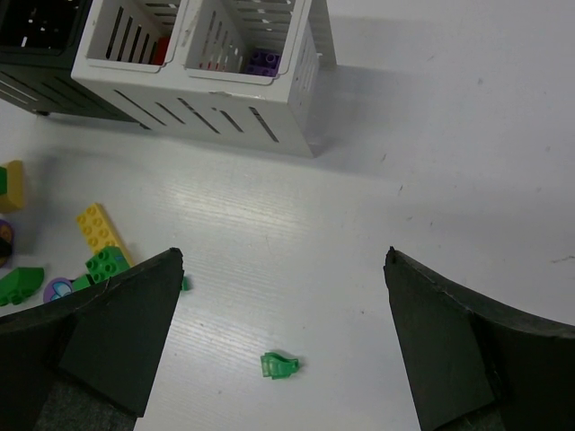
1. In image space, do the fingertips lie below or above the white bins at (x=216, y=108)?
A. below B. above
A.
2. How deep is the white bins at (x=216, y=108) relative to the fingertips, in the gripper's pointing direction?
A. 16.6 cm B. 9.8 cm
A.
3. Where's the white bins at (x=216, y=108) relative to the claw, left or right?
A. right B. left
B.
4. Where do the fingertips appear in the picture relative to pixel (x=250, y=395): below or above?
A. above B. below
A.
